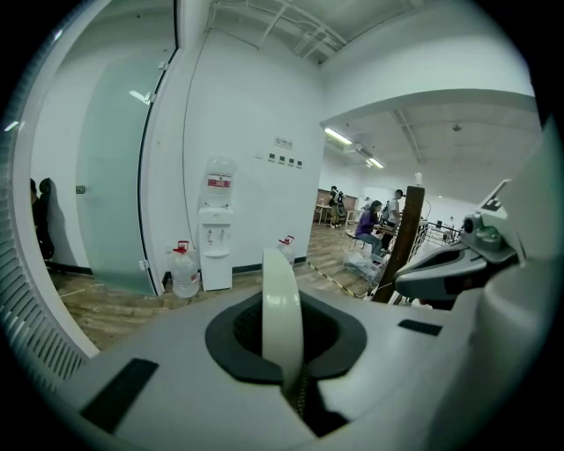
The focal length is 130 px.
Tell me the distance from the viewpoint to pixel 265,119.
~1.243 m
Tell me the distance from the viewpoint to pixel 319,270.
~1.873 m
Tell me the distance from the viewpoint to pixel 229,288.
~1.286 m
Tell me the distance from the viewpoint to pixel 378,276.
~1.641 m
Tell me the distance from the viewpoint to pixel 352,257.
~2.002 m
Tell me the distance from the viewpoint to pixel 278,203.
~1.608 m
